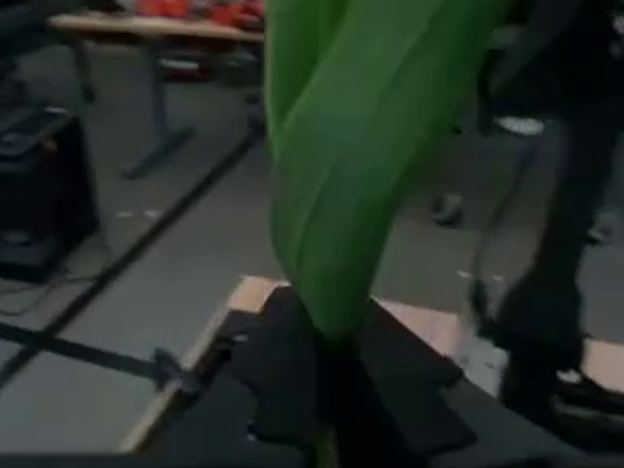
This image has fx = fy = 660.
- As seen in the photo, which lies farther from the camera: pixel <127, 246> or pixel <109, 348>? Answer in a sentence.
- It's pixel <127, 246>.
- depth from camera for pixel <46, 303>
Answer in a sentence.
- Pixel <46, 303> sits about 2.45 metres away.
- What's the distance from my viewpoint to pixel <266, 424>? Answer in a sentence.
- It's 0.06 metres away.
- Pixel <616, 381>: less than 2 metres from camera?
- Yep.
